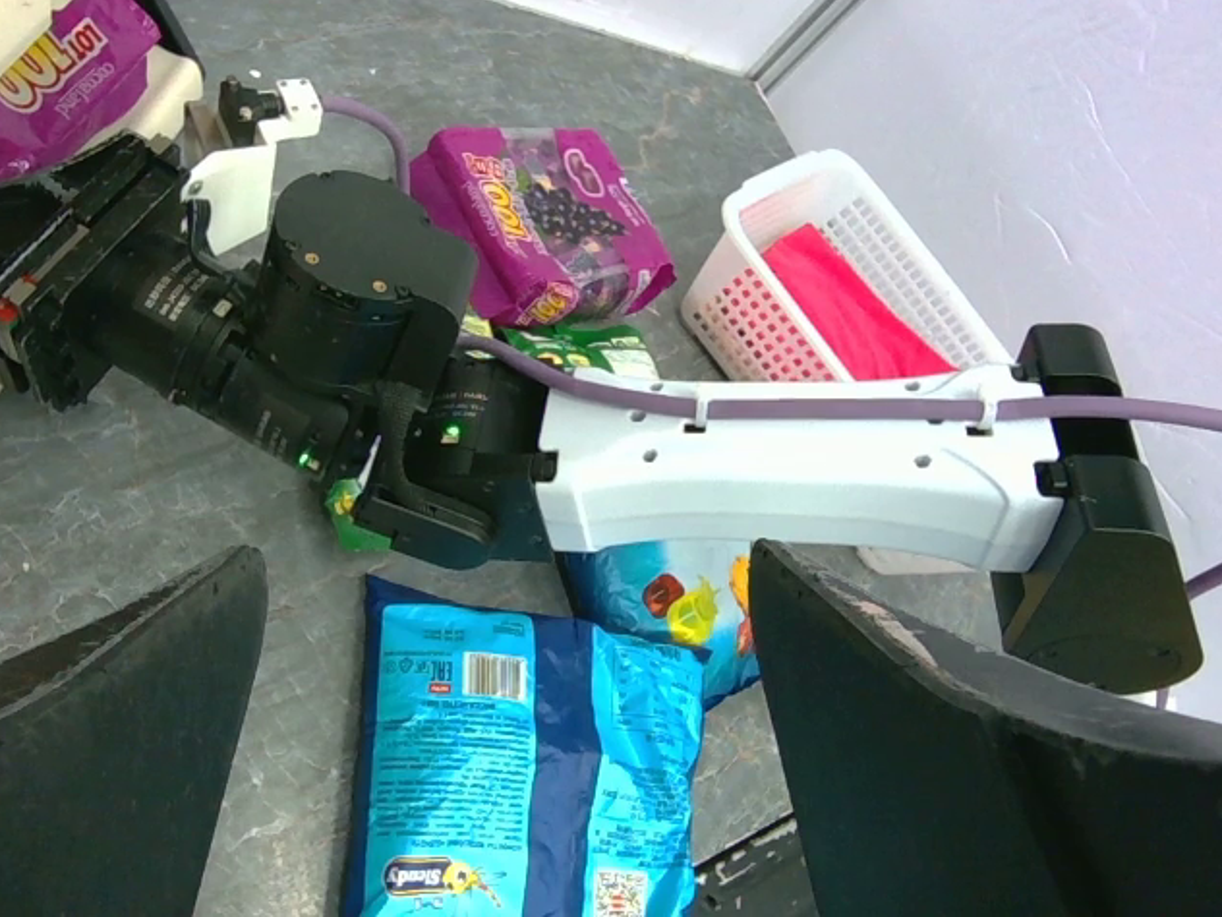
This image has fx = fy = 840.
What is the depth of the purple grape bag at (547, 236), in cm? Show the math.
Actual span ≈ 14.8 cm
Edges: (491, 129), (592, 321)
Span in the image = sqrt((592 - 491)^2 + (321 - 129)^2) = 217 px
Distance = focal length * actual span / span in the image = 840 * 14.8 / 217 = 57.3 cm
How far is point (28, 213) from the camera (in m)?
0.310
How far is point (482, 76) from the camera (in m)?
0.693
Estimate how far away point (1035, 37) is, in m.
0.792
